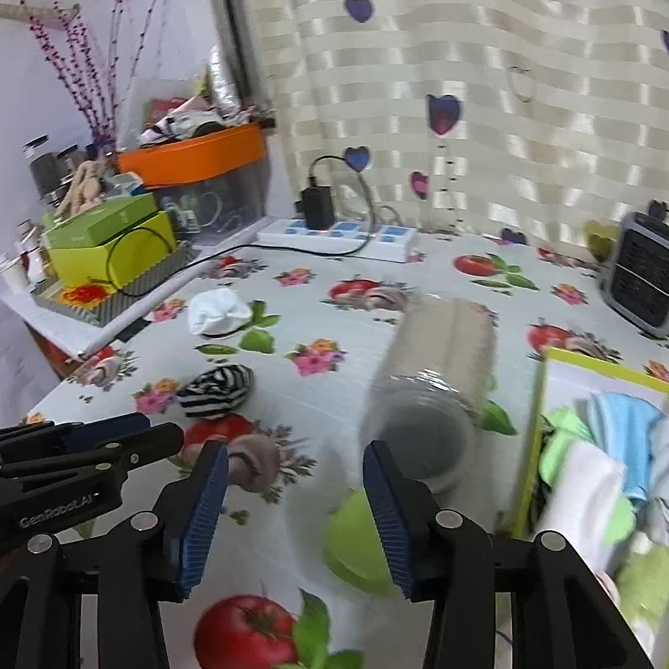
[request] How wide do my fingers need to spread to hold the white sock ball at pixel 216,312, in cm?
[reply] approximately 6.9 cm
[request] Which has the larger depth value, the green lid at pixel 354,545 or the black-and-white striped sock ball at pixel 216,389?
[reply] the black-and-white striped sock ball
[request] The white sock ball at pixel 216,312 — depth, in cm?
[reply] approximately 37.9 cm
